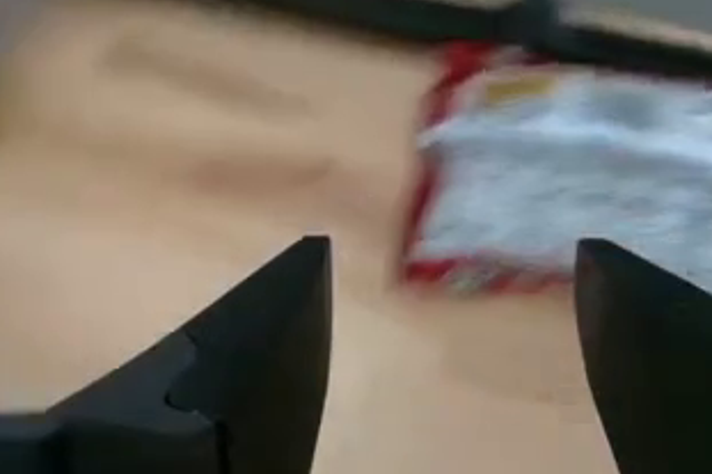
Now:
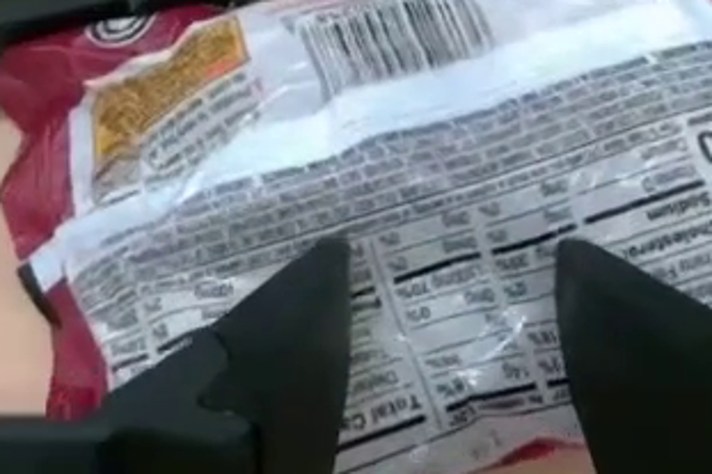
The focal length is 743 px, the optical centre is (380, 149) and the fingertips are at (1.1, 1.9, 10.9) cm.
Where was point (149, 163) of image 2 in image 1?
[499, 114]
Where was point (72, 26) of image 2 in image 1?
[486, 42]
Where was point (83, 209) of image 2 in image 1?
[458, 120]
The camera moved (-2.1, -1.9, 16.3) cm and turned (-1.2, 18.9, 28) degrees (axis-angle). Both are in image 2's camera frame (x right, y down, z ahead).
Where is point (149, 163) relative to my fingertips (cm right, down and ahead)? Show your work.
Same point in image 1: (499, 114)
Lens distortion: small
Without the rotation = (499, 114) rotated by (1.2, -18.9, -28) degrees = (227, 106)
Parallax in x = 227 - 149 = 78 px
Pixels from centre = 227 - 380 = -153 px
Depth = (focal length * move right - pixels from centre * move ahead) / parallax = (743 * (-2.1) - (-153) * 16.3) / 78 = (-1560.3 - (-2493.9)) / 78 = 933.6 / 78 = 12.0 cm
Right of the camera = (x - centre x) * depth / focal length = (149 - 380) * 12.0 / 743 = -3.7 cm
Down from the camera = (y - centre y) * depth / focal length = (163 - 149) * 12.0 / 743 = 0.2 cm
From the fingertips = (right, down, depth) - fingertips = (-3.7, 0.2, 12.0) - (1.1, 1.9, 10.9) = (-4.8, -1.7, 1.1) cm
Would closing now pinch that exact spot? maybe
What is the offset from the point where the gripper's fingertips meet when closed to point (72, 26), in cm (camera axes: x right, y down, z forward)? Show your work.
Same point in image 1: (486, 42)
Lens distortion: small
Without the rotation = (486, 42) rotated by (1.2, -18.9, -28) degrees = (180, 46)
Parallax in x = 180 - 72 = 108 px
Pixels from centre = 180 - 380 = -200 px
Depth = (focal length * move right - pixels from centre * move ahead) / parallax = (743 * (-2.1) - (-200) * 16.3) / 108 = (-1560.3 - (-3260)) / 108 = 1699.7 / 108 = 15.7 cm
Right of the camera = (x - centre x) * depth / focal length = (72 - 380) * 15.7 / 743 = -6.5 cm
Down from the camera = (y - centre y) * depth / focal length = (26 - 149) * 15.7 / 743 = -2.6 cm
From the fingertips = (right, down, depth) - fingertips = (-6.5, -2.6, 15.7) - (1.1, 1.9, 10.9) = (-7.6, -4.5, 4.8) cm
Would closing now pinch that exact spot? no
